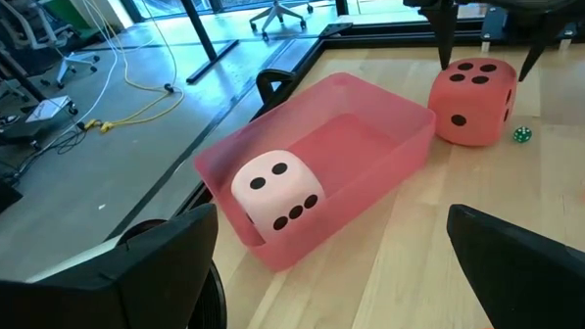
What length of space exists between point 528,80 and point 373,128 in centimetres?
23.7

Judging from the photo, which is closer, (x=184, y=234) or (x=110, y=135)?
(x=184, y=234)

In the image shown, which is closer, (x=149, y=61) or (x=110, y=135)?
(x=110, y=135)

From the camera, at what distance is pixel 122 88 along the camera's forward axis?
309.2 centimetres

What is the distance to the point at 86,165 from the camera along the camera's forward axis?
228.8cm

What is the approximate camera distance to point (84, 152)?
8.013 ft

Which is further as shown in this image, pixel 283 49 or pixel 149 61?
pixel 149 61

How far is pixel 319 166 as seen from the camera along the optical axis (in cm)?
44.2

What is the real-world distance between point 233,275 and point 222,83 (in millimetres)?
2464

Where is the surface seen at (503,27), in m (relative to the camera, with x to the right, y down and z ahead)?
(0.353, -0.229, 0.517)

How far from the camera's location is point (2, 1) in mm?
2927

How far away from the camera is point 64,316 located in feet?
0.160

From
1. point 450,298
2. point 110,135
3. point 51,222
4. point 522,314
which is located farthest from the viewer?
point 110,135

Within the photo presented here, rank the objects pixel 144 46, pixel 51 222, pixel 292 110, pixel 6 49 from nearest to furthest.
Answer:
pixel 292 110 < pixel 51 222 < pixel 6 49 < pixel 144 46

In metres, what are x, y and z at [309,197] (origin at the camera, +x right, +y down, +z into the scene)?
(0.017, 0.034, 0.327)

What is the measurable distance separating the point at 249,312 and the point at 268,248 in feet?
0.254

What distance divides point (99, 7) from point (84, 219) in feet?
10.236

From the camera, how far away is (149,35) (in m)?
3.932

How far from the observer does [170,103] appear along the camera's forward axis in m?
2.634

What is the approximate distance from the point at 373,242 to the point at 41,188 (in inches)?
104.09

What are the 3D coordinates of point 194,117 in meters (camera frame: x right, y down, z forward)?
(-0.728, -0.346, 2.370)

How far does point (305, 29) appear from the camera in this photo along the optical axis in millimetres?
2964

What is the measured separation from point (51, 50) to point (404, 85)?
13.866 ft
